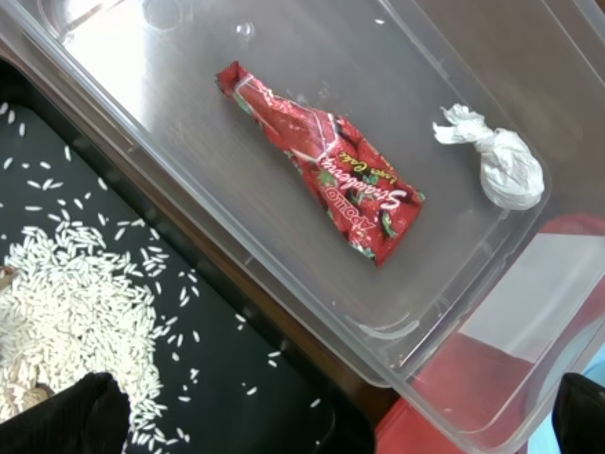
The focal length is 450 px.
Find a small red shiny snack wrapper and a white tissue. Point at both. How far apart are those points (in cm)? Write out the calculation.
Small red shiny snack wrapper: pixel (370, 200), depth ≈ 26.0 cm
White tissue: pixel (513, 186), depth ≈ 26.9 cm
Difference in the image plane ≈ 8.8 cm
Depth difference = 26.9 - 26.0 = 0.9 cm
Straight-line distance = √(difference in the image plane² + depth difference²) = √(8.8² + 0.9²) = 8.8 cm
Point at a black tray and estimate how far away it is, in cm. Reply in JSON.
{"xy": [259, 432], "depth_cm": 24.8}
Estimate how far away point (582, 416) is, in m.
0.084
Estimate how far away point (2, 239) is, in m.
0.214
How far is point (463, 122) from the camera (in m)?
0.275
